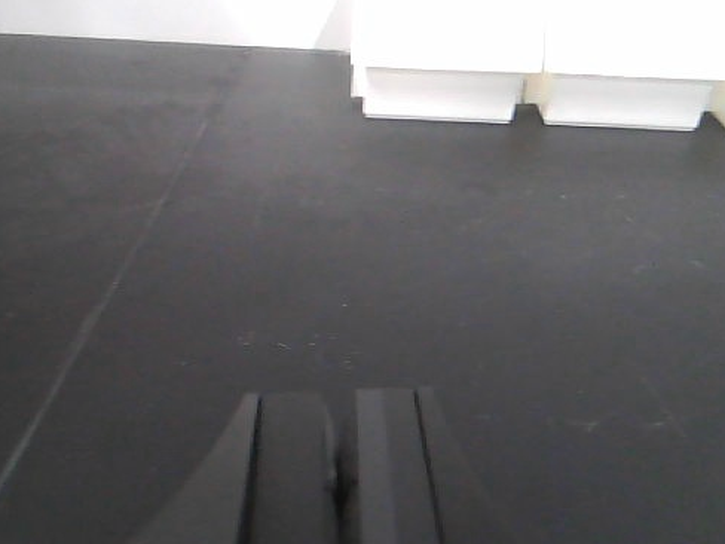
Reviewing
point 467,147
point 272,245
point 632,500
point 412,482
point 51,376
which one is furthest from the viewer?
point 467,147

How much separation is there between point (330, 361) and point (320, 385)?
18 millimetres

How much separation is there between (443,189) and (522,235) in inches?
3.04

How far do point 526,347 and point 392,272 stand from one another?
0.306 feet

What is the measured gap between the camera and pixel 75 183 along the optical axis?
52.1 cm

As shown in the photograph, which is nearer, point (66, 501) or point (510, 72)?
point (66, 501)

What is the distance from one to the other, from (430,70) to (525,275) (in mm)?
244

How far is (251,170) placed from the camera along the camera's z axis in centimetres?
55.0

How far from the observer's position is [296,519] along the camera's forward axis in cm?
8.5

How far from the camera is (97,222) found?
47.6 centimetres

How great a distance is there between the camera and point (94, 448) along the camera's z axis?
31.4 cm

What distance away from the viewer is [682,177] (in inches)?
22.35

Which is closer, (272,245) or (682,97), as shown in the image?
(272,245)

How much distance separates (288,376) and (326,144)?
0.28 metres

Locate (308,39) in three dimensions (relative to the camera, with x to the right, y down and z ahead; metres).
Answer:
(-0.060, -0.260, 0.821)

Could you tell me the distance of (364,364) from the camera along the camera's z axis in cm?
36.8

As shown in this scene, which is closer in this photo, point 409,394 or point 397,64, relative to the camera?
point 409,394

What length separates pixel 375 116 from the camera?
0.65 metres

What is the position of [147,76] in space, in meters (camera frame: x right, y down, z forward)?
(-0.211, -0.192, 0.717)

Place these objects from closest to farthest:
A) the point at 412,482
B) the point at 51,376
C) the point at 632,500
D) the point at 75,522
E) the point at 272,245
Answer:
1. the point at 412,482
2. the point at 75,522
3. the point at 632,500
4. the point at 51,376
5. the point at 272,245

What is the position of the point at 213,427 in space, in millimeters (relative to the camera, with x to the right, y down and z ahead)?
(-66, 69, 327)

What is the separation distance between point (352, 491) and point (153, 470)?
239 mm

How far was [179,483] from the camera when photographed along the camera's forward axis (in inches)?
11.79
